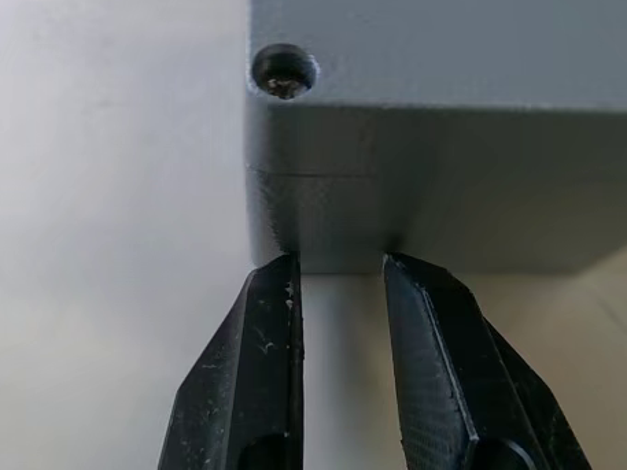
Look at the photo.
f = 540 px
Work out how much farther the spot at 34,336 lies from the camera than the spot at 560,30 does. 3.6 cm
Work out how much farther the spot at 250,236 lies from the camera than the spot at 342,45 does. 4.5 cm
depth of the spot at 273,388 6.2 cm
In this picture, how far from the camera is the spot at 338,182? 7.2 cm
